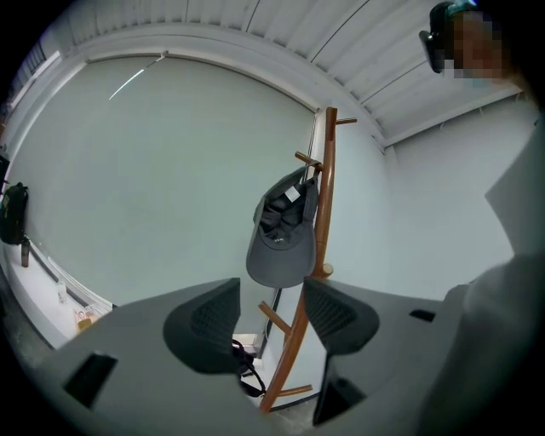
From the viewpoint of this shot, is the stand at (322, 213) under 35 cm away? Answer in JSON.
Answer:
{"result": true}
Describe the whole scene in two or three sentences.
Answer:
A grey cap hangs from a brown wooden stand with several pegs, in front of a large pale panel in a white frame. Two gripper fingers with dark ridged tips reach in from the bottom of the view. A dark item hangs at the far left, and a dark strapped item is low down near the stand.
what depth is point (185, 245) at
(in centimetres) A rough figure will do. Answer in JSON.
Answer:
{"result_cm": 55}
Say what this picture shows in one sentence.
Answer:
A wide-angle view past a gripper's two dark-tipped fingers shows a grey cap hanging on a wooden coat stand in front of a large pale panel.
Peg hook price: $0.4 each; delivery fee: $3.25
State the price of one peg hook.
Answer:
$0.4 each
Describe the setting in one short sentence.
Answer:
It is an indoor room with white walls and a white panelled ceiling.
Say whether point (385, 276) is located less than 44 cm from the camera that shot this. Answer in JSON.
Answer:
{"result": false}
